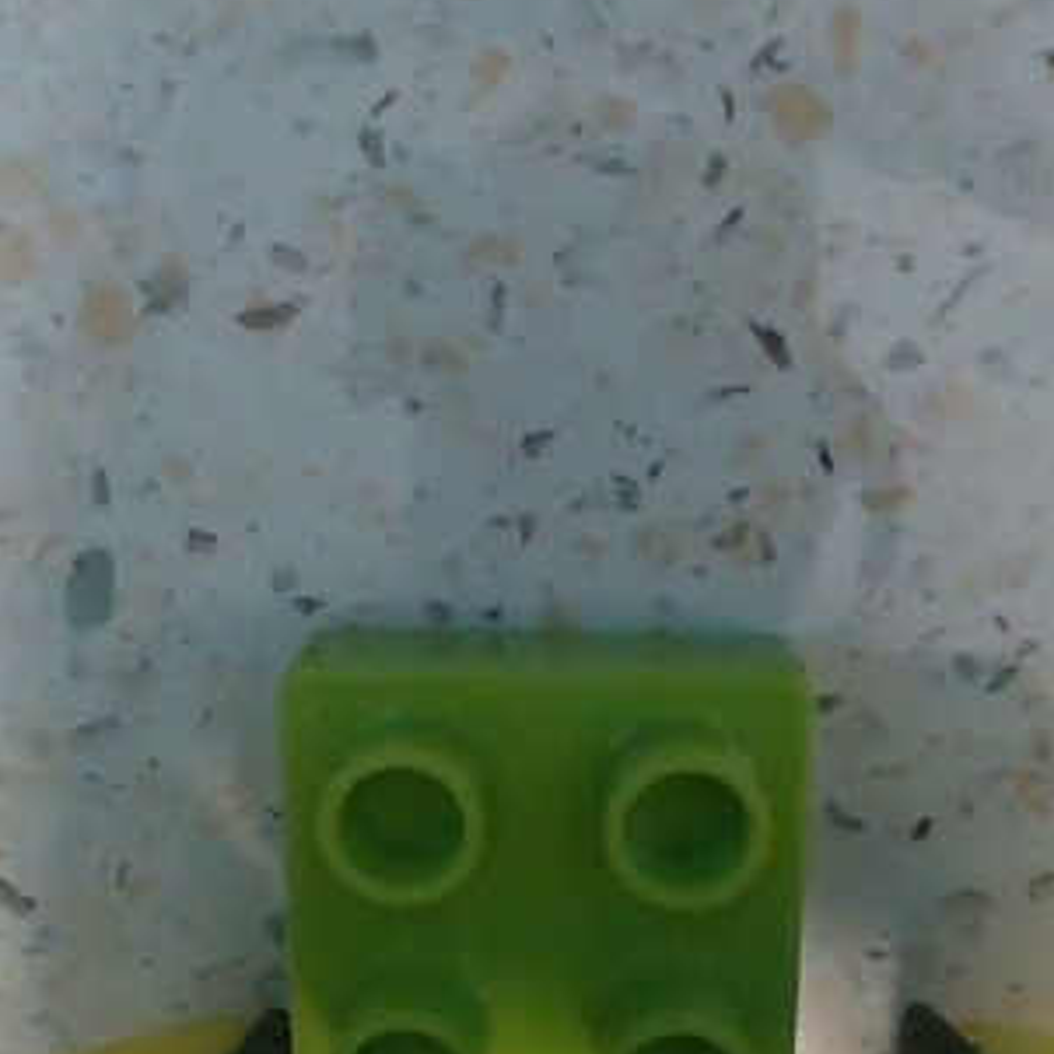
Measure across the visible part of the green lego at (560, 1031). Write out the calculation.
Physical span: about 3.1 cm
Opposite edges: (295, 1031), (793, 1031)
Apparent span = 793 - 295 = 498 px
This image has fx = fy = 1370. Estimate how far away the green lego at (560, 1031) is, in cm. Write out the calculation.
Depth = focal length * physical span / apparent span = 1370 * 3.1 / 498 = 8.5 cm
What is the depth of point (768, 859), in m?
0.082
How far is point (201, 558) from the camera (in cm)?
8.7
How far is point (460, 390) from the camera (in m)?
0.085
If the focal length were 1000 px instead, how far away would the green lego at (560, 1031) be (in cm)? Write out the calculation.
Depth = focal length * physical span / apparent span = 1000 * 3.1 / 498 = 6.2 cm
